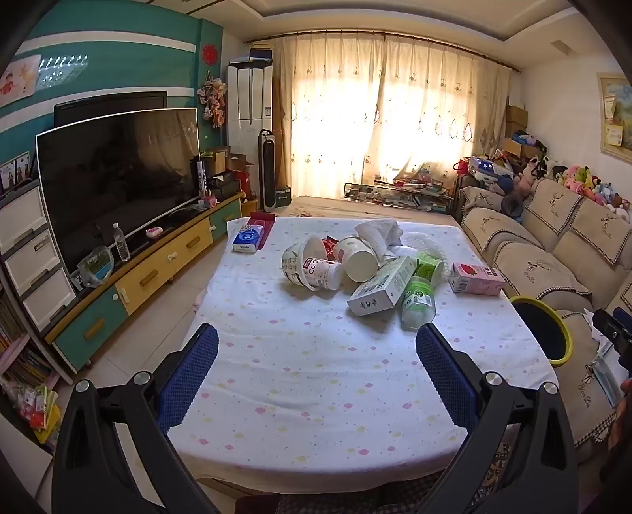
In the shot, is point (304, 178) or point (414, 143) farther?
point (304, 178)

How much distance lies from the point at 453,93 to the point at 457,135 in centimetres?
53.7

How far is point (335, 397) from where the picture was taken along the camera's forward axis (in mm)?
249

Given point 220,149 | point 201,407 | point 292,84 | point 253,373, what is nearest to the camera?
point 201,407

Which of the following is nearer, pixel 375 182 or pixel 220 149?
pixel 220 149

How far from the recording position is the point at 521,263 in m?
1.05

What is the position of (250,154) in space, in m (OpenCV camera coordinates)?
(-0.684, -1.159, 2.409)

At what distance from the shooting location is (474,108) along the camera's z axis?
2.03 m

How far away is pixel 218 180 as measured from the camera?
1.98 m

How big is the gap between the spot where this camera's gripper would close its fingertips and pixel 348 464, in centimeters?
17.8

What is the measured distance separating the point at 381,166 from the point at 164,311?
274.8cm

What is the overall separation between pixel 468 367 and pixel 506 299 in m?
0.48

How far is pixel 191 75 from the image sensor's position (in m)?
1.67

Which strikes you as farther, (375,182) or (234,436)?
(375,182)

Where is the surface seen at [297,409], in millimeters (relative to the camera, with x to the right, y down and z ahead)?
(-18, 166, 235)

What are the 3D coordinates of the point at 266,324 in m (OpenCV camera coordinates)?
(-0.071, 0.095, 0.349)

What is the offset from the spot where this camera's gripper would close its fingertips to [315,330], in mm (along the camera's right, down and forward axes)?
(2, 65, 212)

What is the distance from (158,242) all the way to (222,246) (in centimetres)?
67.7

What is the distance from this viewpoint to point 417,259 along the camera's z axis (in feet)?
1.38

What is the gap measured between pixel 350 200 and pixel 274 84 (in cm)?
174.3

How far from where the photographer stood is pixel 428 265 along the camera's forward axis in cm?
40.2

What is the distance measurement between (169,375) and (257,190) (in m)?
2.71

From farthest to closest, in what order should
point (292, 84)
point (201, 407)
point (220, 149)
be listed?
1. point (292, 84)
2. point (220, 149)
3. point (201, 407)

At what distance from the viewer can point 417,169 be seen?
8.712 feet

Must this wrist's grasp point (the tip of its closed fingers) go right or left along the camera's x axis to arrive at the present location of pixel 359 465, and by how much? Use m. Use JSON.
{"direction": "right", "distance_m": 0.046}

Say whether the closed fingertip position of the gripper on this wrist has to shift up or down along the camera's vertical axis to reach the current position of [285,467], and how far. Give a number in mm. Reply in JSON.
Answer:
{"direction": "down", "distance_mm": 168}

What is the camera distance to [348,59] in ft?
6.94
